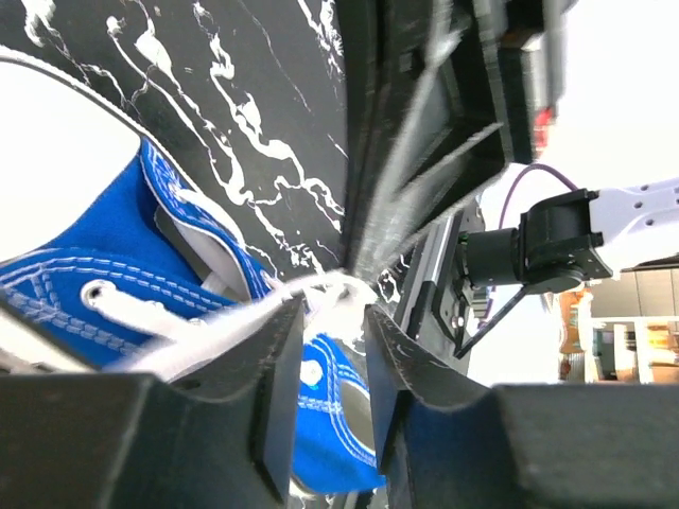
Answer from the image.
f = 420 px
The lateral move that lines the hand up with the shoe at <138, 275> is 0.062 m left.
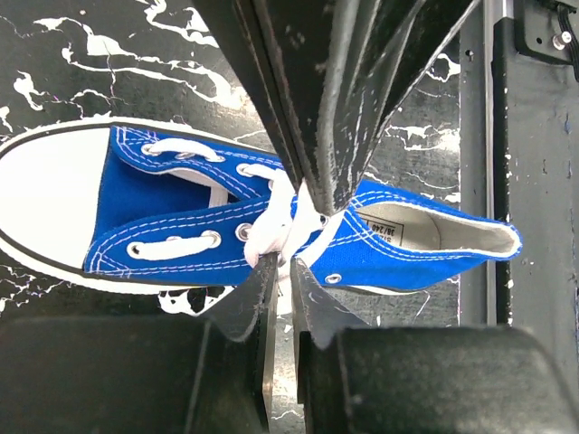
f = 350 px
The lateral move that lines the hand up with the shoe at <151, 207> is 0.062 m left.
